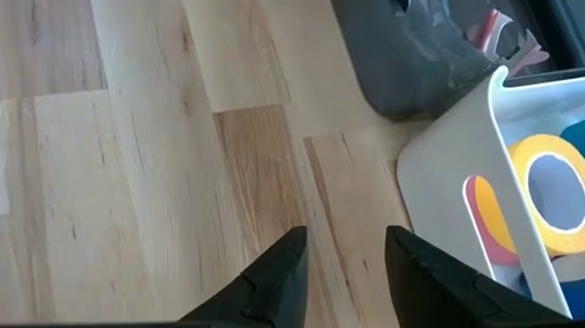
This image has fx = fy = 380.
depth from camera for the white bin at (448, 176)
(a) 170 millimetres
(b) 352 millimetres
a

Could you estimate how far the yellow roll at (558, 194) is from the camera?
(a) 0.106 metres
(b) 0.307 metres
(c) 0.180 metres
c

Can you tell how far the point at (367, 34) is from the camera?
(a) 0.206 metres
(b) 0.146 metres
a

